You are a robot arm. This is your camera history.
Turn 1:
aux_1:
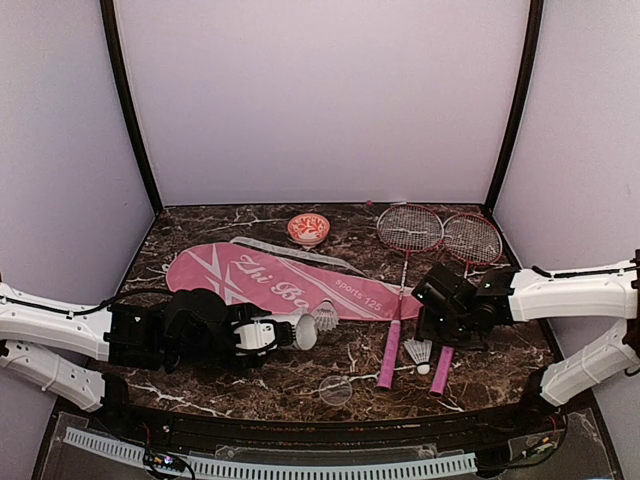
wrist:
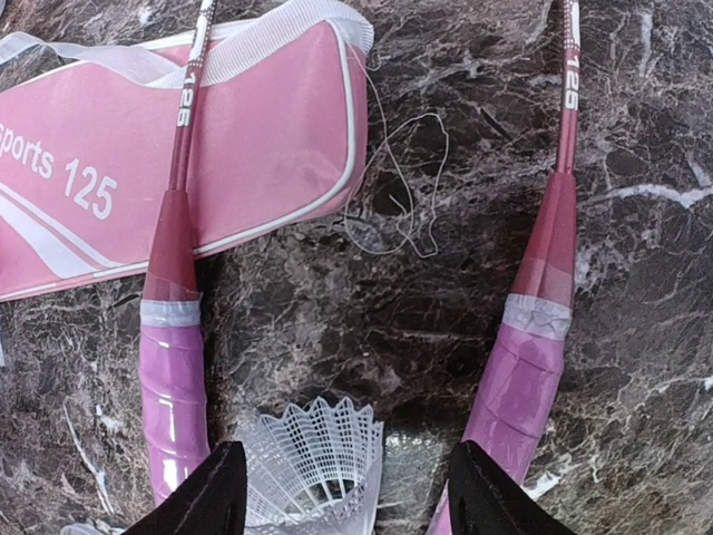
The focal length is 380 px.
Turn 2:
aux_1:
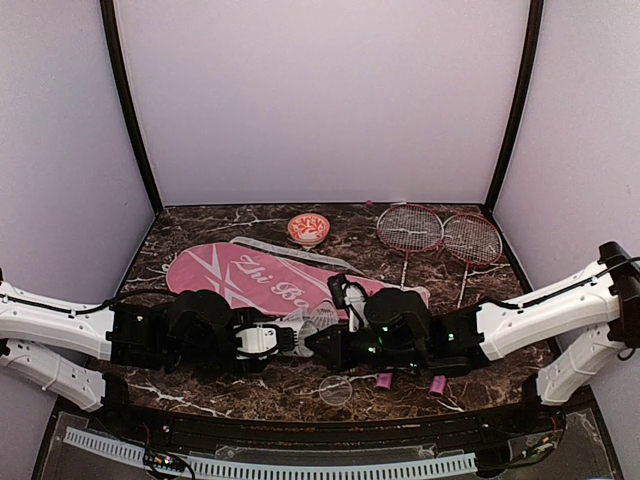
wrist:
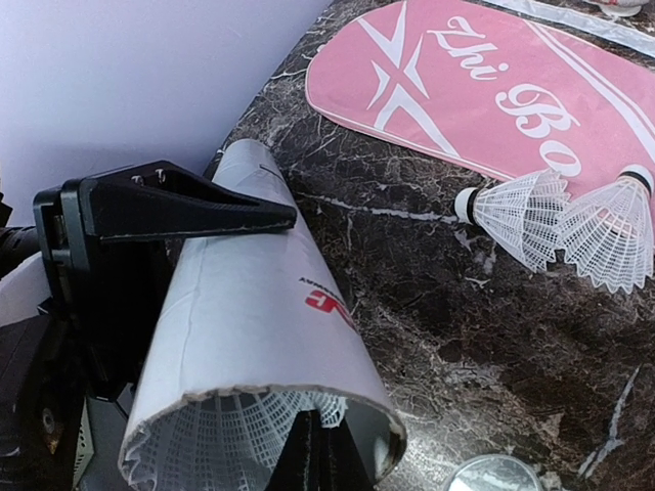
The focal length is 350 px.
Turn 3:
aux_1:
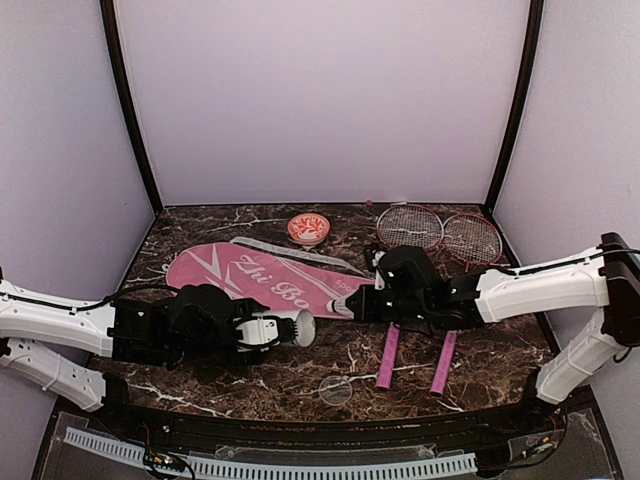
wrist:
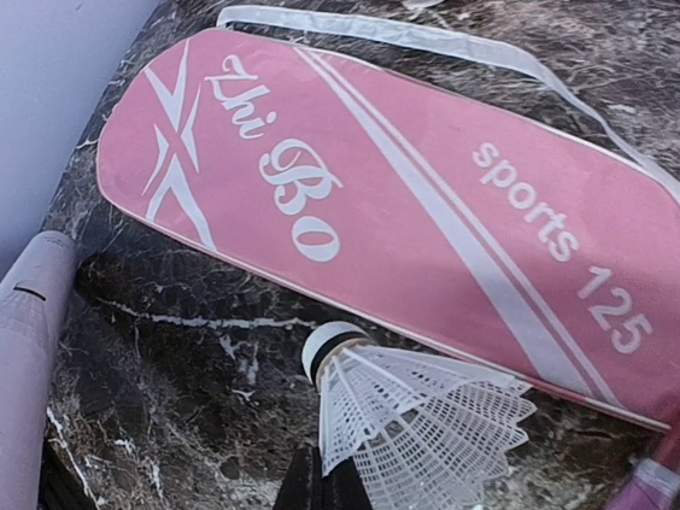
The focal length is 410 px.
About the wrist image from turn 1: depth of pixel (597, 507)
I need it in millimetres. approximately 123 millimeters
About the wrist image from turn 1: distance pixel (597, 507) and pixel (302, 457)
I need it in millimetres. approximately 136 millimeters
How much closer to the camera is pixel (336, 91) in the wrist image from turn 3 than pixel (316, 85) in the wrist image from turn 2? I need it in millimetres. 152 millimeters
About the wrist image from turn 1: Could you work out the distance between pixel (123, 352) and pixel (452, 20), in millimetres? approximately 209 millimeters
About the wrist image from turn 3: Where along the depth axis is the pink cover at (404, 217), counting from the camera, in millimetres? approximately 222 millimeters
